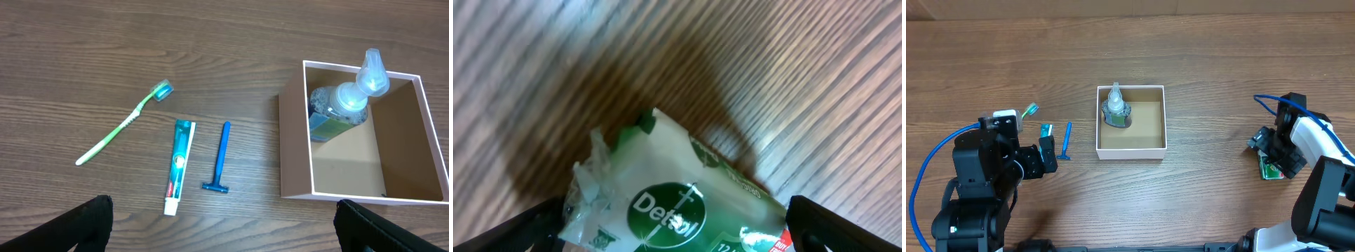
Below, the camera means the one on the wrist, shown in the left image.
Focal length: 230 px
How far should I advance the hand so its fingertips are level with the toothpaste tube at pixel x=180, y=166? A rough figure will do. The toothpaste tube at pixel x=180, y=166: 21 centimeters.
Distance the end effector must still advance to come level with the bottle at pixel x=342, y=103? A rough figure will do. Approximately 20 centimeters.
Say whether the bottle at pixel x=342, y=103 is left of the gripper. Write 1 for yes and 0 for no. 0
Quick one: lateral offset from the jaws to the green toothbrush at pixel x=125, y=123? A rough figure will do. 16 centimeters left, roughly.
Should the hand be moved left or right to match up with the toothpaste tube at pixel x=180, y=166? I'm going with left.
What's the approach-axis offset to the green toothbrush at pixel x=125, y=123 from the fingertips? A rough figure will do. Approx. 25 centimeters.
